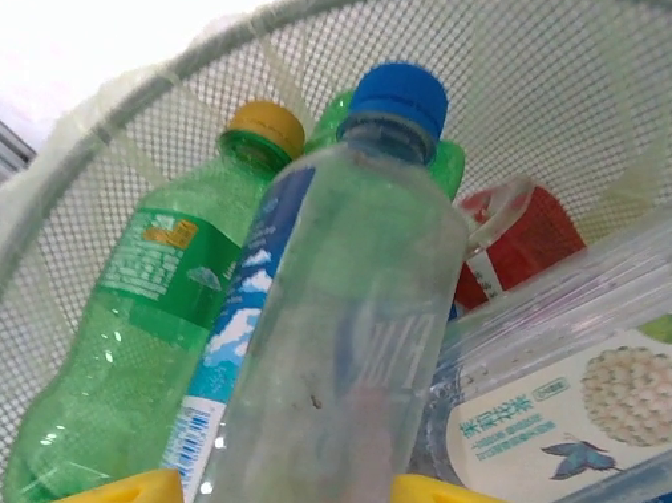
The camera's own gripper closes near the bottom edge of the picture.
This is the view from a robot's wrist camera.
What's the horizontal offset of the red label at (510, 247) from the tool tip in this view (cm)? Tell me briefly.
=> For the red label at (510, 247): 8.7 centimetres to the right.
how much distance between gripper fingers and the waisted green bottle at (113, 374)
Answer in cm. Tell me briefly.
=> About 7.9 centimetres.
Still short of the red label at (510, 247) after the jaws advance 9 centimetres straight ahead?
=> Yes
